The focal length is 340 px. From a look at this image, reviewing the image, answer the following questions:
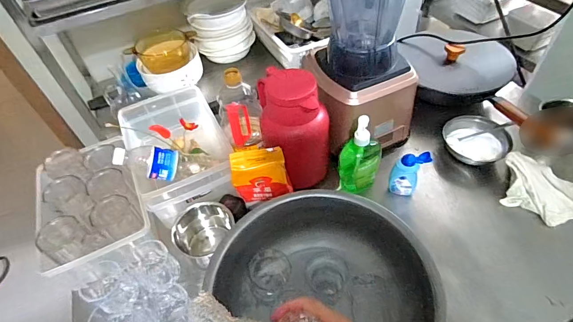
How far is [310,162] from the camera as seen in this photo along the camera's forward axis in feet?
2.44

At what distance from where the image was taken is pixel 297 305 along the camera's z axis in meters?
0.36

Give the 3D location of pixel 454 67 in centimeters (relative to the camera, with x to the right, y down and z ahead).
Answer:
(42.5, -23.7, 85.3)

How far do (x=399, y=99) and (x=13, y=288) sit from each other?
1.97m

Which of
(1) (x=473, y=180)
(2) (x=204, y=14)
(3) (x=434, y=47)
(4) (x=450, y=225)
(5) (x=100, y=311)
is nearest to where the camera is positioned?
(5) (x=100, y=311)

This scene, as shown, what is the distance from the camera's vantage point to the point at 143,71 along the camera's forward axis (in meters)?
1.40

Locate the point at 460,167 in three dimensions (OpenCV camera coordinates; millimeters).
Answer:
(413, 15, 799)

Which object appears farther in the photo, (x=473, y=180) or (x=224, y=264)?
(x=473, y=180)

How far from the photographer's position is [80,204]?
2.199ft

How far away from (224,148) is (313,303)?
21.48 inches

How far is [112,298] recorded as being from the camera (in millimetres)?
578

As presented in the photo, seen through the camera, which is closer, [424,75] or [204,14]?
[424,75]

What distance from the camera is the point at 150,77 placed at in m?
1.41

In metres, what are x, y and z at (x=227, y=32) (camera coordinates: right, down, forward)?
(-0.259, -0.564, 1.470)

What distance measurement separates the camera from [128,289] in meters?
0.61

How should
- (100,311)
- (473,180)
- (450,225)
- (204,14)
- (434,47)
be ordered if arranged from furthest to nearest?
(204,14) → (434,47) → (473,180) → (450,225) → (100,311)

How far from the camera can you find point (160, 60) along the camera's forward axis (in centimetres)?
144.2

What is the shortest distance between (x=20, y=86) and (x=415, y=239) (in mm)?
1661

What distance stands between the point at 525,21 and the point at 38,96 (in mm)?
1996

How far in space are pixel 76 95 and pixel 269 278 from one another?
980mm

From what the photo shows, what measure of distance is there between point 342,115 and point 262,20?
0.87 meters

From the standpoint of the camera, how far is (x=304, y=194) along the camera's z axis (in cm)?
62.3

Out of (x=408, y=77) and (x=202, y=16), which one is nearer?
(x=408, y=77)
